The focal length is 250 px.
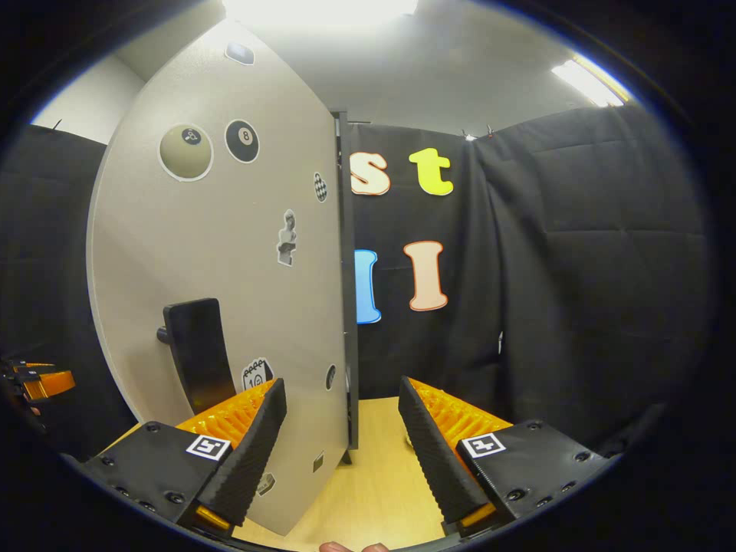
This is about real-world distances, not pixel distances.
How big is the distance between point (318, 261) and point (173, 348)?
0.22 meters

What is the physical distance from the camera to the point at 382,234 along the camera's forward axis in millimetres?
890

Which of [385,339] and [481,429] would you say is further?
[385,339]

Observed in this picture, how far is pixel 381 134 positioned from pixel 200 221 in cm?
106.0

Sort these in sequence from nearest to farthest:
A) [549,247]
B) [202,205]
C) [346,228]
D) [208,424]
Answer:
[208,424], [202,205], [346,228], [549,247]

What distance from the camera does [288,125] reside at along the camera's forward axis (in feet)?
0.73

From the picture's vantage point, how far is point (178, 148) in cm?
9.8

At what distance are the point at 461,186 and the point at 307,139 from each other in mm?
924

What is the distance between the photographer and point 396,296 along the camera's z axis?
0.89 meters

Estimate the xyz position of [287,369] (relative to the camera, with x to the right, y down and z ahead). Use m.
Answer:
(-0.079, 0.108, 0.221)

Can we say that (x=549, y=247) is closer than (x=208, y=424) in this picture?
No

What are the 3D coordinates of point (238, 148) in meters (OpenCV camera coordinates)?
(-0.102, -0.120, 0.154)

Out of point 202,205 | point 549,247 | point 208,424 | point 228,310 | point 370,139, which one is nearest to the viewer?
point 208,424

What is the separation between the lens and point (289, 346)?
0.752ft

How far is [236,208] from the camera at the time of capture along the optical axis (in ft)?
0.53

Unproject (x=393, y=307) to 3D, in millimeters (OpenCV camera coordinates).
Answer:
(96, 131, 888)

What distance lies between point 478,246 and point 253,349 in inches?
38.71

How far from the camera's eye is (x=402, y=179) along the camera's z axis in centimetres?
93.1

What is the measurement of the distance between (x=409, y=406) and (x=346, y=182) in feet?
1.16

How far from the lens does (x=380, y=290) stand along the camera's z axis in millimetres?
878

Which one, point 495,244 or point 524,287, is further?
point 495,244

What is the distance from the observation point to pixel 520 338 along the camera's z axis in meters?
0.76

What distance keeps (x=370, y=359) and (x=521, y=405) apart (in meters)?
0.65
